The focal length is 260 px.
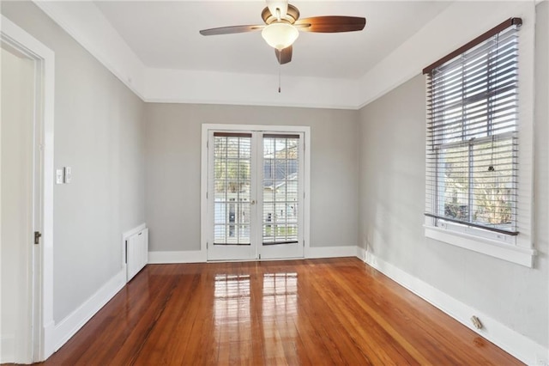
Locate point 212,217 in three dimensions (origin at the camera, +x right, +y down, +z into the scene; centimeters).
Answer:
(-96, 54, 407)

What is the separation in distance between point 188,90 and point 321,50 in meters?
2.02

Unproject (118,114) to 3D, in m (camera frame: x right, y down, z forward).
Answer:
(-1.82, -0.80, 3.07)

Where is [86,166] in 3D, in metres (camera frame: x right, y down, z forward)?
(-1.71, -0.15, 2.39)

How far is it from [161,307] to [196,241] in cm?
145

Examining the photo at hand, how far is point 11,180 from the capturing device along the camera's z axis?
1822 millimetres

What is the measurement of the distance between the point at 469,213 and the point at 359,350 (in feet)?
4.95

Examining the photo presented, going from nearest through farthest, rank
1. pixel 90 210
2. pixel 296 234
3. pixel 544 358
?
pixel 544 358 < pixel 90 210 < pixel 296 234

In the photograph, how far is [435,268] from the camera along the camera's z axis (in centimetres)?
271

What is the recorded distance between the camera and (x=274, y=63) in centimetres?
369

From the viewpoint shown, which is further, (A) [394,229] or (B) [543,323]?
(A) [394,229]

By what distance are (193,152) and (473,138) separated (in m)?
3.45

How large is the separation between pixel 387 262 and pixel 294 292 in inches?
55.8

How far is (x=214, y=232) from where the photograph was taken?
4.09m

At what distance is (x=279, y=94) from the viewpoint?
13.5ft

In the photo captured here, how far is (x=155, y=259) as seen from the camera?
13.0ft

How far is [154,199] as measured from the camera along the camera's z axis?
3.97m

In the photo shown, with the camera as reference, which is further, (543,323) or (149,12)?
(149,12)

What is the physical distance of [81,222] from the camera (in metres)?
2.34

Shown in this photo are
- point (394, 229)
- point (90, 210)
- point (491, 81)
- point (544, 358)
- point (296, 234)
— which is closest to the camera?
point (544, 358)

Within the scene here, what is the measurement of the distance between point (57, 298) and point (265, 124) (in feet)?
10.5

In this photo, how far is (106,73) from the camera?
277cm

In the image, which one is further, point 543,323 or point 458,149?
point 458,149
